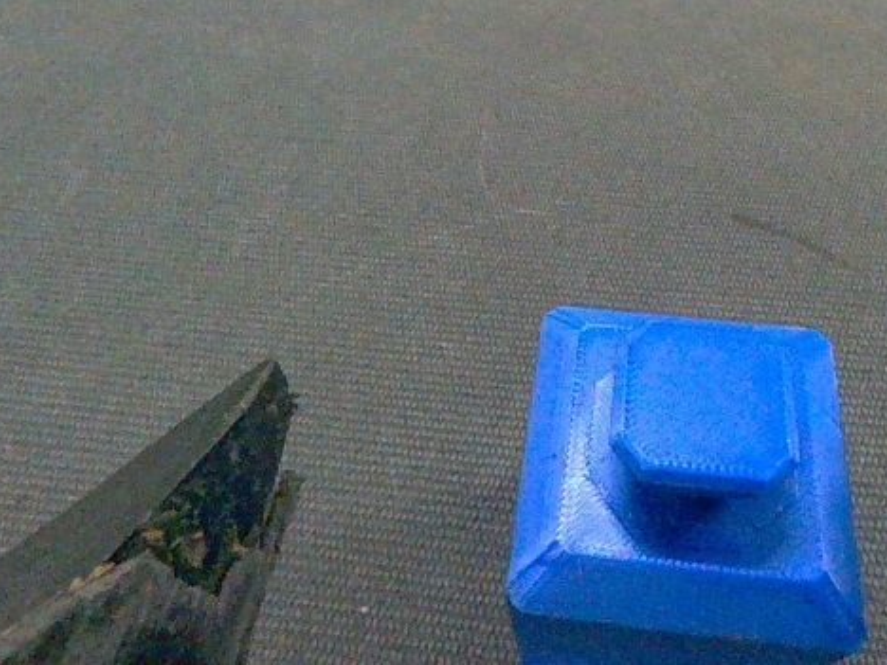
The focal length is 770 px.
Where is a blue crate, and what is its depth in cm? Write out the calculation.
Location: (685, 533)
Endpoints: (522, 485), (848, 485)
Apparent span = 848 − 522 = 326 px
Real span ≈ 3.9 cm
Depth = focal length × real span ÷ apparent span = 770 × 3.9 ÷ 326 = 9.2 cm
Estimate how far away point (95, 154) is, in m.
0.25
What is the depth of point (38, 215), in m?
0.23
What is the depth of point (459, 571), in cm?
16.3
